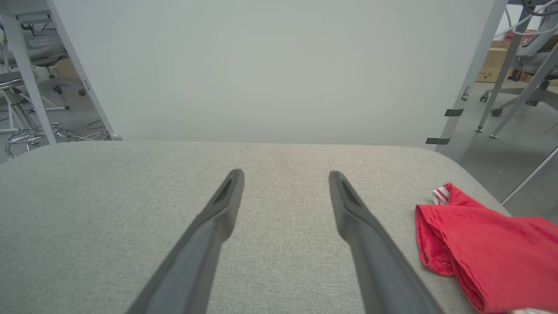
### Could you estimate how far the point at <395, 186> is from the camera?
about 36.3 cm

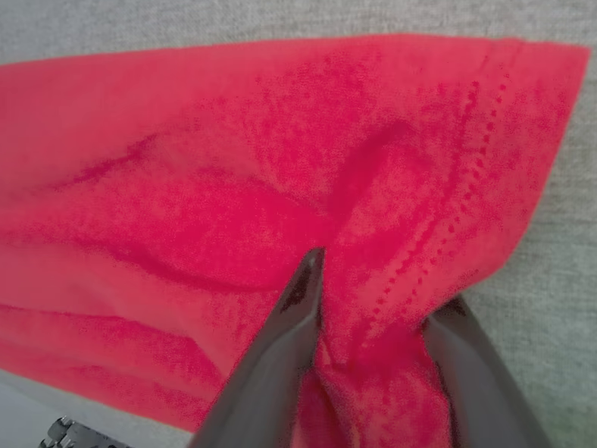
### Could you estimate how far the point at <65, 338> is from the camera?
about 16.9 cm

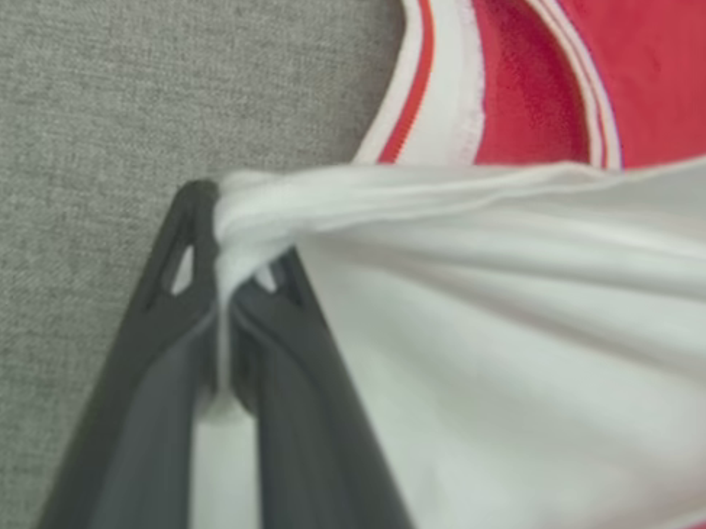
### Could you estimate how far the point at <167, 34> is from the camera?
about 14.8 cm

